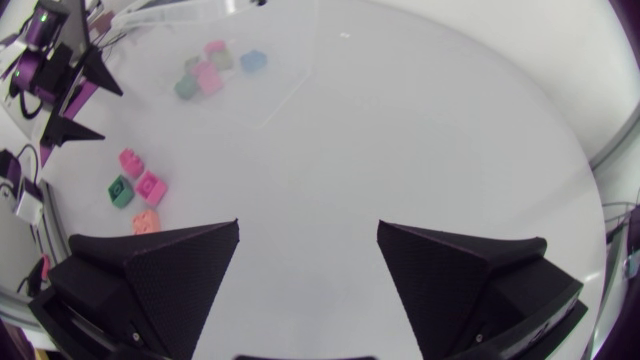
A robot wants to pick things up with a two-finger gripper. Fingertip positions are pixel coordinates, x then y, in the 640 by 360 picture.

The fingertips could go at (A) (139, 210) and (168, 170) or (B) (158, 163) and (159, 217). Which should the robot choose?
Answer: A

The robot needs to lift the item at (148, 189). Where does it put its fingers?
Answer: [[141, 208], [166, 171]]

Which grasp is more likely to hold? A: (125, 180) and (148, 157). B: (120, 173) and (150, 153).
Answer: B

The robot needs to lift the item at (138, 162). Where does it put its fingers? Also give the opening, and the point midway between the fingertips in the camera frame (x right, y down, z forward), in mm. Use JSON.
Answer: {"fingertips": [[119, 170], [151, 160]], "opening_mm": 69, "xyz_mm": [-249, -4, 251]}

